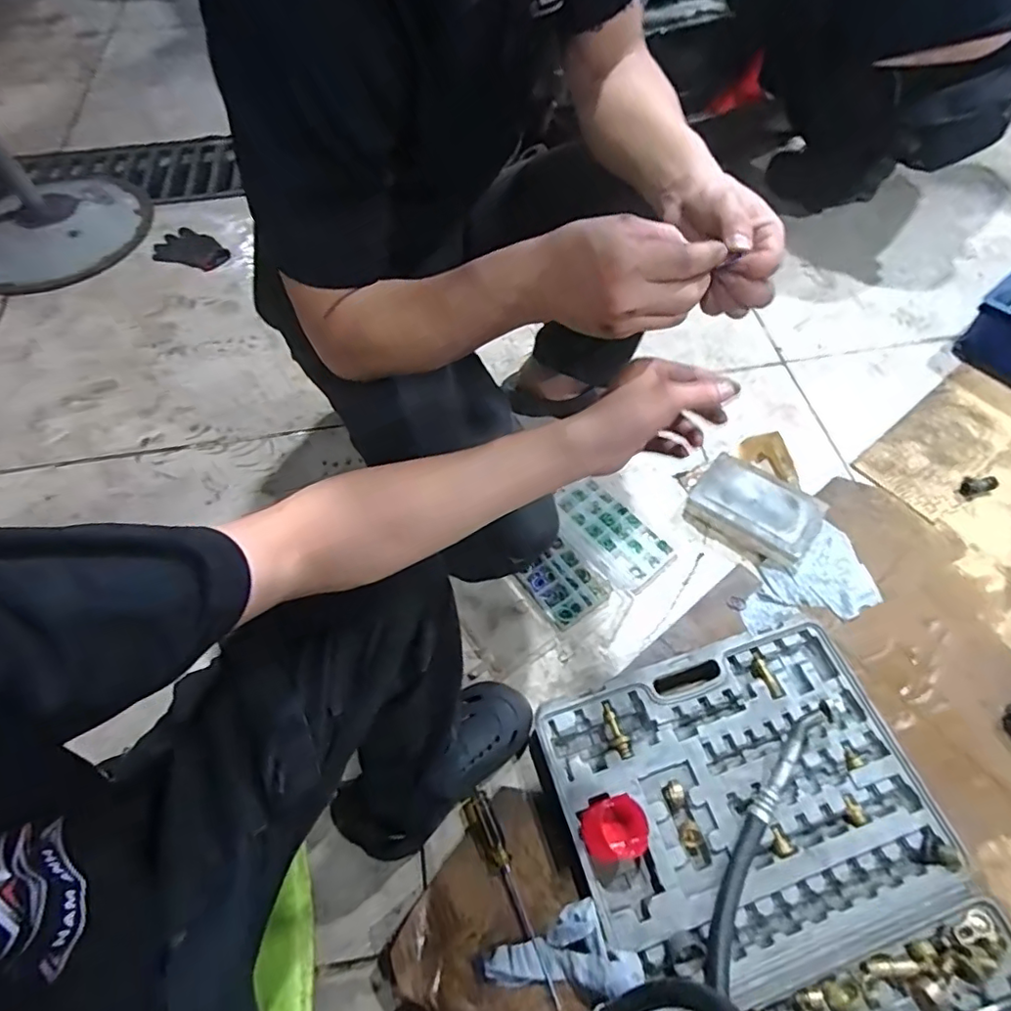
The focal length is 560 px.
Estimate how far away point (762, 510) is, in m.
0.92
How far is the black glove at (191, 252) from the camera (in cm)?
136.2
